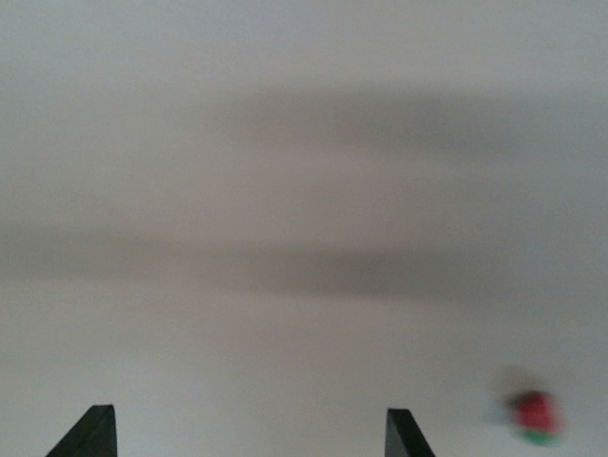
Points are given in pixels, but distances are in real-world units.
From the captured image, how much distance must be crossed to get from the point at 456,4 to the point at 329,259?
0.165m

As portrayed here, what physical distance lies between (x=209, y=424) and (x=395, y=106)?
0.280 meters

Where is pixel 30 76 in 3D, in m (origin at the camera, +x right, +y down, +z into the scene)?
(-0.155, -0.086, 0.257)

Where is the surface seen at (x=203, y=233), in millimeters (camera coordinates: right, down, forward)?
(-66, 3, 300)

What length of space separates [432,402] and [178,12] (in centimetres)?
32.9

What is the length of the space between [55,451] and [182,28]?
21.6 cm

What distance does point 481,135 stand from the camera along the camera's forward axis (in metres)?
0.283

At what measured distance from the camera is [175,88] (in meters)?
0.264

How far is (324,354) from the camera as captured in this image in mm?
344

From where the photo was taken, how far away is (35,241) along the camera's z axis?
29.6 cm

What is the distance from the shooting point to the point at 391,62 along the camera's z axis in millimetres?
264

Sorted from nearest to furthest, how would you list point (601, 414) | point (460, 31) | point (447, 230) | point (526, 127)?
point (460, 31)
point (526, 127)
point (447, 230)
point (601, 414)

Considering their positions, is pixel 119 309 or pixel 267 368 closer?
pixel 119 309

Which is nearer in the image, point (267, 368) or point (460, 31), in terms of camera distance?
point (460, 31)

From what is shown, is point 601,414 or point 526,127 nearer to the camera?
point 526,127

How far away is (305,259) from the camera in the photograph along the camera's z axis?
311mm

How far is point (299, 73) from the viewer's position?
26.4 centimetres

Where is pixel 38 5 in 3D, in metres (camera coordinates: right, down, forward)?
(-0.141, -0.119, 0.244)

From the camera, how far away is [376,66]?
0.265 meters

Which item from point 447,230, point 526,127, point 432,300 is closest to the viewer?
point 526,127

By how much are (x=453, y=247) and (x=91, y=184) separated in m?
0.238

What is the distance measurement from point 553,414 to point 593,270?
134 millimetres

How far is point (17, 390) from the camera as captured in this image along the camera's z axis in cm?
34.4
